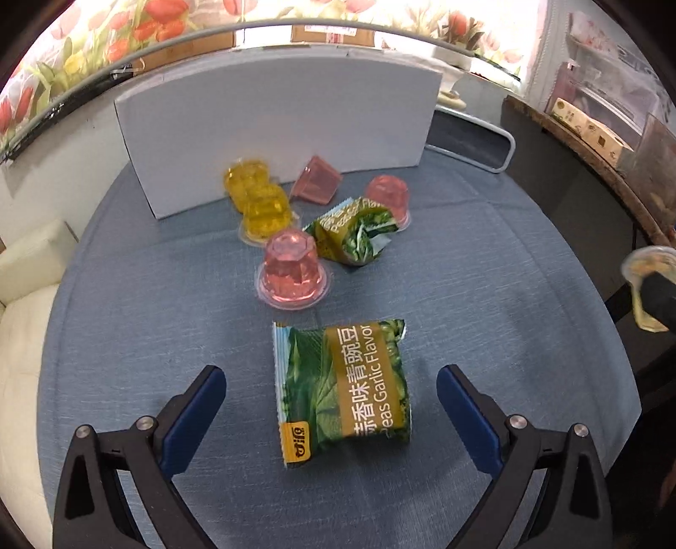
1. Tell me how far into the scene the spot at pixel [312, 267] sits, measured from the camera.
~14.6cm.
2. So how far away from us is the spot at pixel [393, 422] in this picture?
~9.6cm.
3. How long would a straight line from the spot at pixel [159, 134] to the spot at pixel [231, 288] be?
~13.3cm.
4. Depth to the spot at pixel [379, 314], please.
~15.3cm.
5. what depth is the spot at pixel [159, 134] at
~13.3cm.
6. What's the distance between the spot at pixel [312, 267] and the spot at pixel [393, 422]?
~9.1cm.
